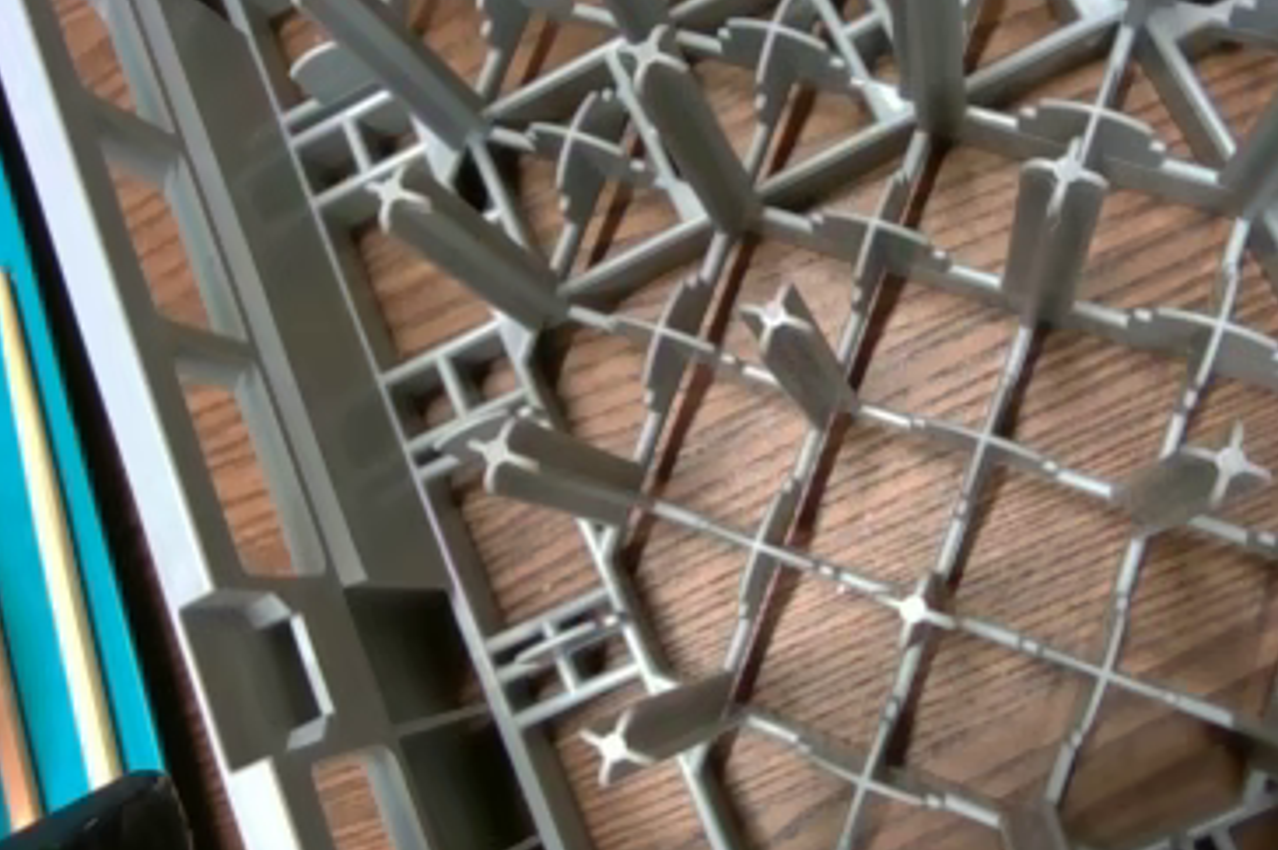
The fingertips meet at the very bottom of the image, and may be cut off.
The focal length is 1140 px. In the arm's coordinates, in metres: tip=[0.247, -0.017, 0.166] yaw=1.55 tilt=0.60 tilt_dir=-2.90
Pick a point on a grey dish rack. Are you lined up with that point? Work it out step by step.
Grey dish rack: at (1024, 323)
Going straight down, the gripper lands at: (860, 679)
Offset right in the picture ≈ 0.038 m
Offset up in the picture ≈ 0.080 m
Picture right, in the arm's axes = (cos(yaw), sin(yaw)) = (cos(1.55), sin(1.55)) = (0.021, 1.000)
Picture up, in the arm's axes = (-sin(yaw), cos(yaw)) = (-1.000, 0.021)
Move = offset right * picture right + offset up * picture up = 0.038 * (0.021, 1.000) + 0.080 * (-1.000, 0.021) = (-0.079, 0.040) m
Goal = tip + move = (0.247, -0.017) + (-0.079, 0.040) = (0.168, 0.023) m
Distance to move = sqrt((-0.079)^2 + 0.040^2) = 0.089 m
Lined up (within 0.02 m)? 0.089 >= 0.02, so no
